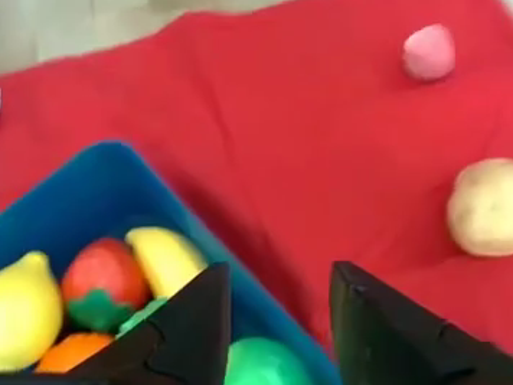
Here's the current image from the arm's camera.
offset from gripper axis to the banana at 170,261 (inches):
left: 1.8, then down: 2.2
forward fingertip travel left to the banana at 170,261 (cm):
11.9
